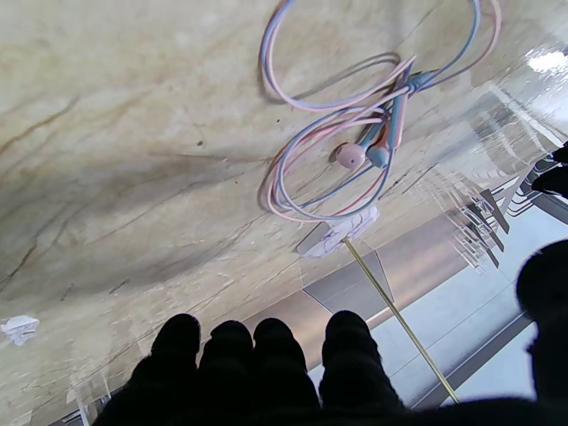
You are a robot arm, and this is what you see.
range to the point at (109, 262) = 16.1 cm
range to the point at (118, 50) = 8.0 cm
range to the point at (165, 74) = 9.3 cm
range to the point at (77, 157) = 9.8 cm
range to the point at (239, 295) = 37.7 cm
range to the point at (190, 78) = 9.8 cm
